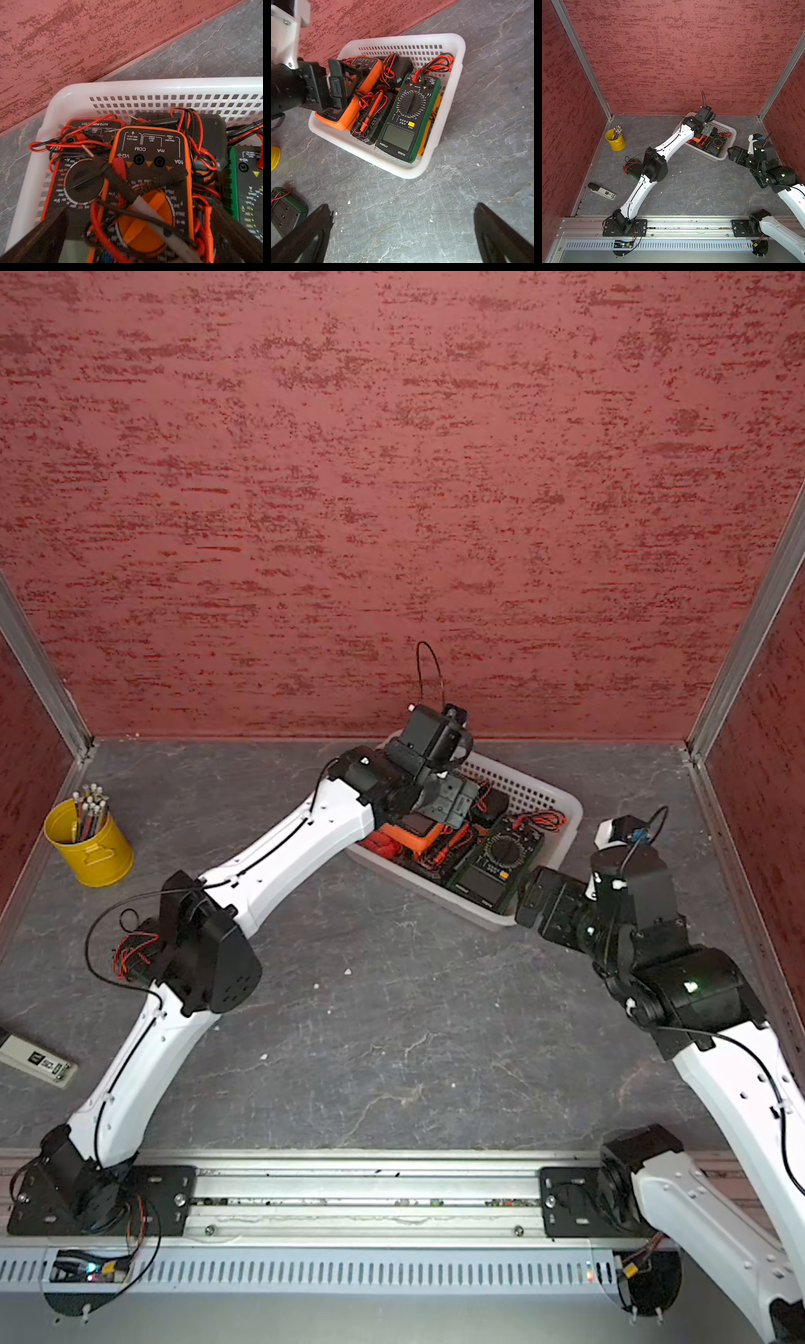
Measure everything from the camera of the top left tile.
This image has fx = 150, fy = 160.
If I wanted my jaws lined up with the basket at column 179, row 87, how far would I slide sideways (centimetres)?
Roughly 5 cm to the right for the basket at column 179, row 87.

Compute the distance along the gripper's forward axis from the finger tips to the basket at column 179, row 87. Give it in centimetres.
Roughly 12 cm ahead of the tips.

